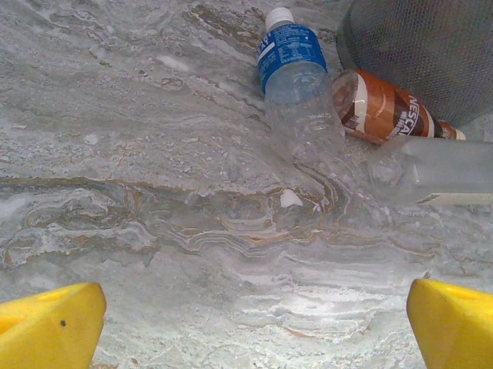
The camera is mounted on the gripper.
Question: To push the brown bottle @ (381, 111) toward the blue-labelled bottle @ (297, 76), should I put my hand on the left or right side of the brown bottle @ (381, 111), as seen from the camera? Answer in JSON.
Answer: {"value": "right"}

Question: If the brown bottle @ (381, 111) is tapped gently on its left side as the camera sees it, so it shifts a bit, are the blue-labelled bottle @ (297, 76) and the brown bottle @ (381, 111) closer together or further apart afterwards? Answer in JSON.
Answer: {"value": "further apart"}

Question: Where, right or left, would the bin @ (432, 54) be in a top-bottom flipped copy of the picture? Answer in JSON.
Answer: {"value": "right"}

